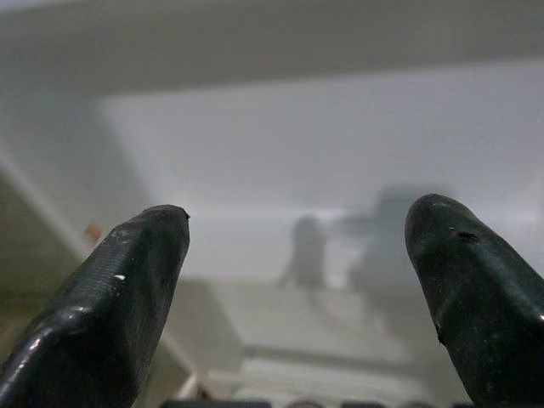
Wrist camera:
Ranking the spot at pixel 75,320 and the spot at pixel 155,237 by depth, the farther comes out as the spot at pixel 155,237.
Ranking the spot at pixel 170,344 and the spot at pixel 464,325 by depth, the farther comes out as the spot at pixel 170,344.
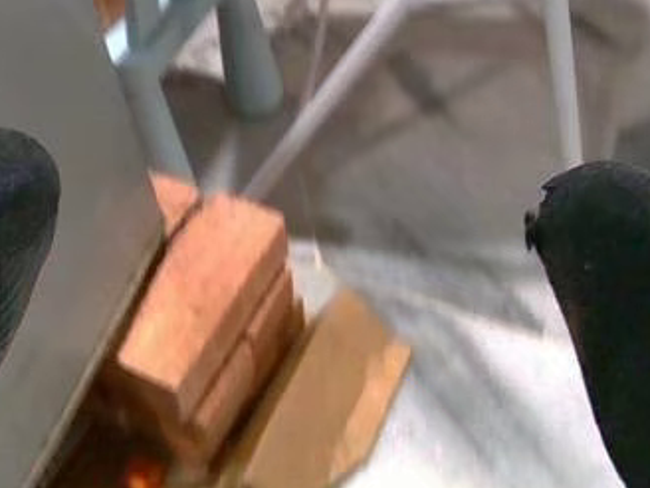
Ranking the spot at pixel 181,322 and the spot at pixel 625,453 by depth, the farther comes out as the spot at pixel 181,322.
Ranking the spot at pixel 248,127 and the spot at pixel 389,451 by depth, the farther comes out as the spot at pixel 248,127.
